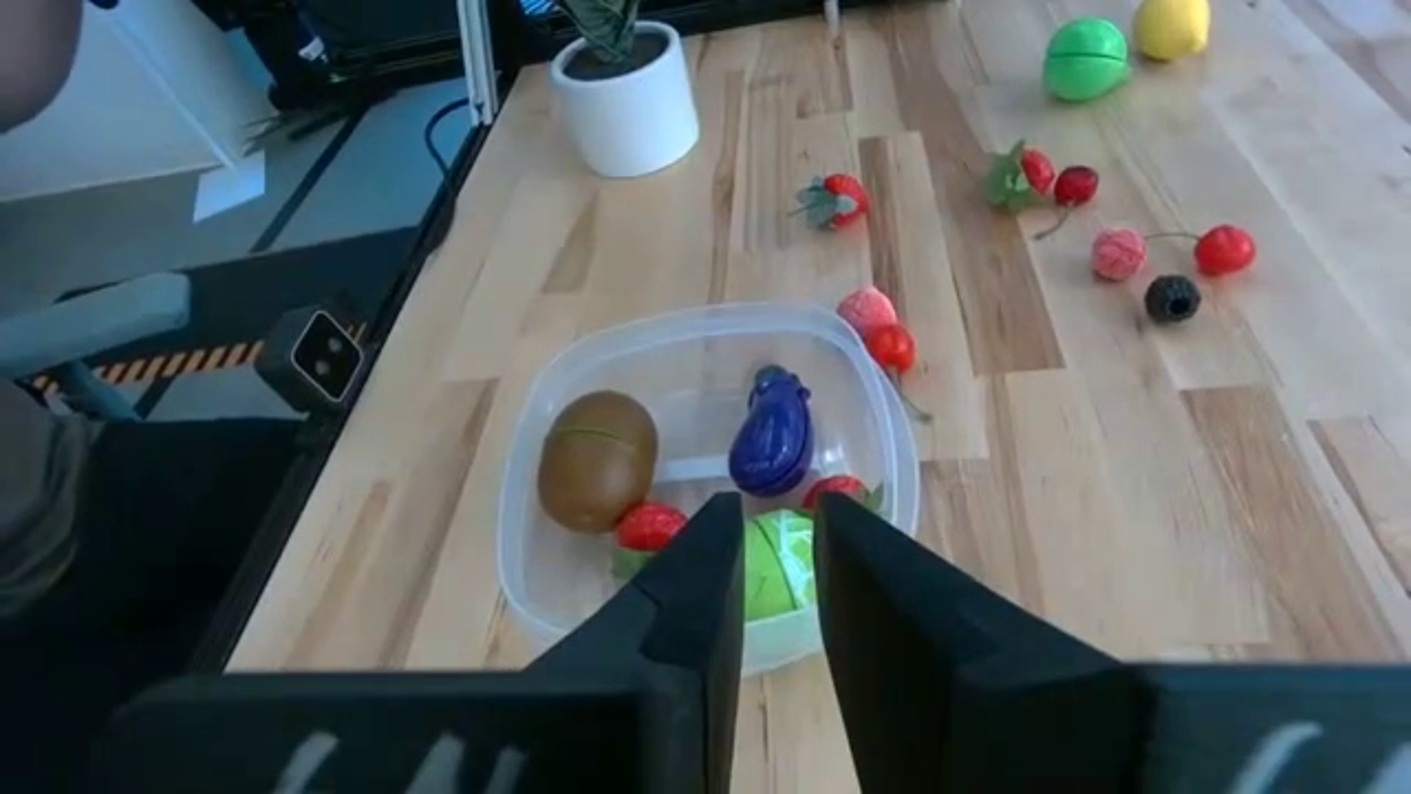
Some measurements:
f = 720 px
**If the robot picked up the red strawberry at pixel (834, 197) and carried it to the purple eggplant, would that object end up farther from the camera or closer to it than where it started?**
closer

**In the frame, which way do you look from the purple eggplant to find the blackberry: down or up?**
up

**As the frame is displayed, does the purple eggplant sit down or up from the red strawberry at pixel (834, 197)?**
down

